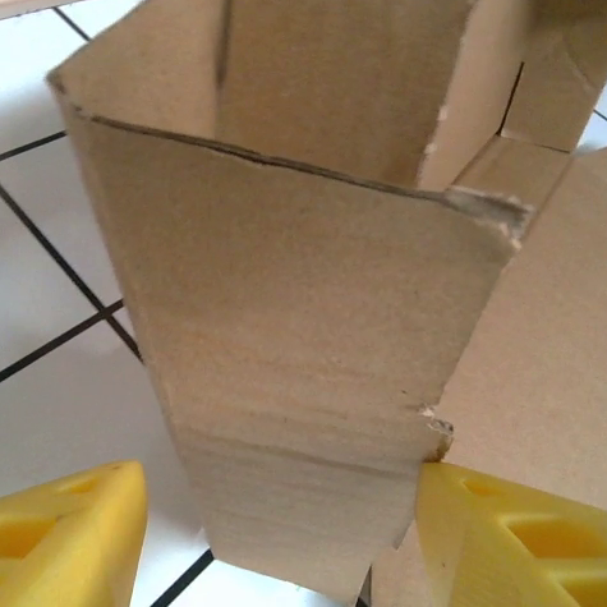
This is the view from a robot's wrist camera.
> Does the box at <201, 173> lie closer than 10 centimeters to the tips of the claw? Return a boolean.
true
